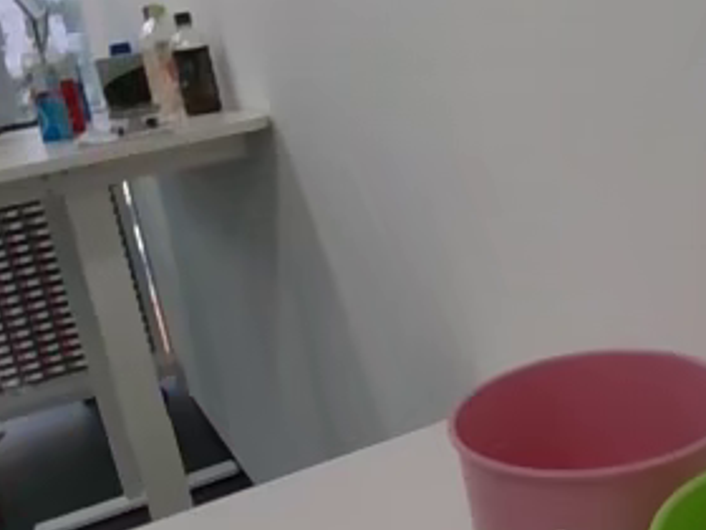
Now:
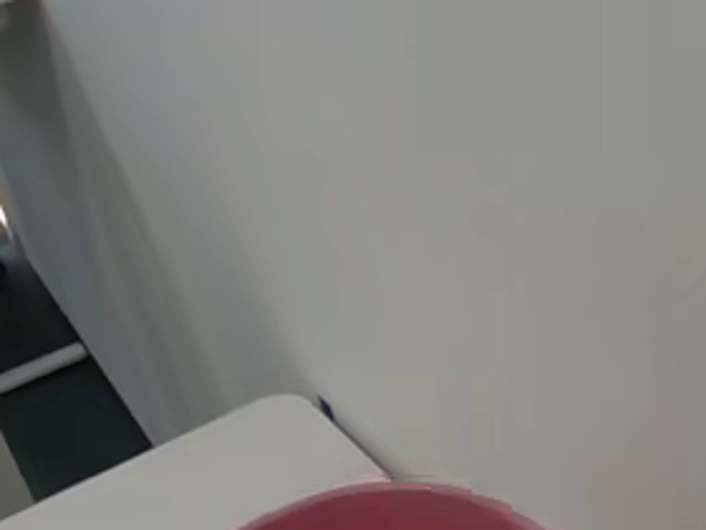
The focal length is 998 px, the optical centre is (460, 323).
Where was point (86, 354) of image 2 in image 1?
[238, 469]
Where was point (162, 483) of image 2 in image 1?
[378, 467]
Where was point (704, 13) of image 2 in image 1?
out of view
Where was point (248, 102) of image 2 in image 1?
[470, 174]
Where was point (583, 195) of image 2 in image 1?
out of view
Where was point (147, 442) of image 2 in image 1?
out of view
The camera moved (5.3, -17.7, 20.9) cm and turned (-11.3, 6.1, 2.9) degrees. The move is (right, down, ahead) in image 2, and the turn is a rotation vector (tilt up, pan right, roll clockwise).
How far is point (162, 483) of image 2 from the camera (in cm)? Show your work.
Match in image 1: (378, 467)
Lens distortion: small
Corrected for the turn = (378, 467) rotated by (11.3, -6.1, -2.9) degrees = (273, 276)
Parallax in y = 276 - 483 = -207 px
Pixels from centre = 276 - 323 = -47 px
Depth = (focal length * move down - pixels from centre * move ahead) / parallax = (998 * (-17.7) - (-47) * 20.9) / (-207) = (-17664.6 - (-982.3)) / (-207) = -16682.3 / (-207) = 80.6 cm
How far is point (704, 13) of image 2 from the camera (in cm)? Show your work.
Match in image 1: out of view, so can't triangulate
Depth: about 33.3 cm
